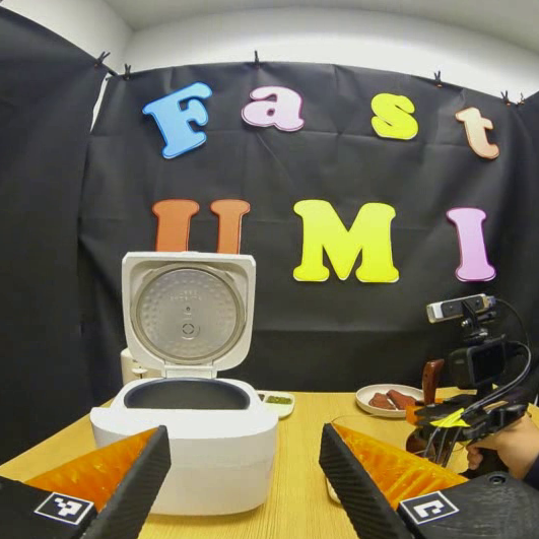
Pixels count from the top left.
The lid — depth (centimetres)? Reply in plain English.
52.9 cm, roughly.

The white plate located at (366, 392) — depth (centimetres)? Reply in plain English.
77.2 cm, roughly.

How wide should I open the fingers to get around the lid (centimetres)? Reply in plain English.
Around 22.1 cm, I'd say.

